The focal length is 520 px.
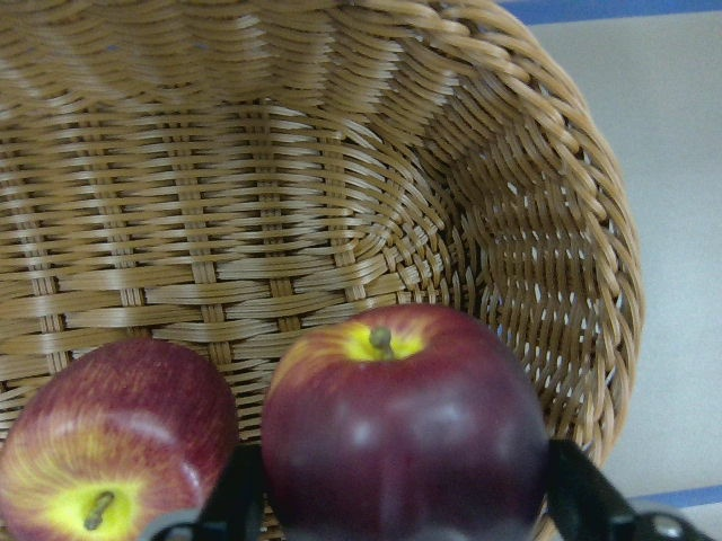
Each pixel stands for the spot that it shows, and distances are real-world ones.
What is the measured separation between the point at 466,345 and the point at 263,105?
0.132 metres

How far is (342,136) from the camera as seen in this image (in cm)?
21.7

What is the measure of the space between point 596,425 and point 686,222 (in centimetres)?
12.0

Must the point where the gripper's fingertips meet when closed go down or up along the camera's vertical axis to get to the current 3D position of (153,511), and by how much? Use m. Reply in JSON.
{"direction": "down", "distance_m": 0.020}

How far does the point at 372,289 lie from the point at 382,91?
81mm

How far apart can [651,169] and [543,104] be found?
10.9 centimetres

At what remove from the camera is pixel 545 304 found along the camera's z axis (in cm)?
20.5

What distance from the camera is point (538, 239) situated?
200mm

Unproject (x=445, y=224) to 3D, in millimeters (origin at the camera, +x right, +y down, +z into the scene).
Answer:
(35, -20, 227)

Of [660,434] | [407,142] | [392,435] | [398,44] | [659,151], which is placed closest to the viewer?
[392,435]

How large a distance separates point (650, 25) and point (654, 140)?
0.049 metres

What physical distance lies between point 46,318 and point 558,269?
0.676 feet

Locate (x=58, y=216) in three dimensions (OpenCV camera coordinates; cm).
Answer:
(-12.3, -2.2, 21.1)

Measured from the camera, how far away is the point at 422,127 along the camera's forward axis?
20.7cm

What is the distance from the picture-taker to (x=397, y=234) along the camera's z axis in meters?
0.225

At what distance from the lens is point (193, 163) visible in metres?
0.213

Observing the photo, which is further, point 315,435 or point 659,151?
point 659,151

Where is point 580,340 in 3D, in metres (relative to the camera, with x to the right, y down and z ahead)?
(0.079, 0.026, 0.191)

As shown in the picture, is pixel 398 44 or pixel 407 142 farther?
pixel 407 142

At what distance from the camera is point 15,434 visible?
0.169 metres

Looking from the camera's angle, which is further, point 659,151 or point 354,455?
point 659,151

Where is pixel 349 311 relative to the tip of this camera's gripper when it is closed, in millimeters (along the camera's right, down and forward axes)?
(-18, -40, 68)

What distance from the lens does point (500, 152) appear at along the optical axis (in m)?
0.192

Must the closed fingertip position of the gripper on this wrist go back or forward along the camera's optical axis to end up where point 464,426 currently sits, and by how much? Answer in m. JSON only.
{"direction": "back", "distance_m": 0.034}

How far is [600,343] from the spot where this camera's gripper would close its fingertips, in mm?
80

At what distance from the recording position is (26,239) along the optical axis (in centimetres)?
21.2

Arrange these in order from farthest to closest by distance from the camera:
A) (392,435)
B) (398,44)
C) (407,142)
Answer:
(407,142) → (398,44) → (392,435)
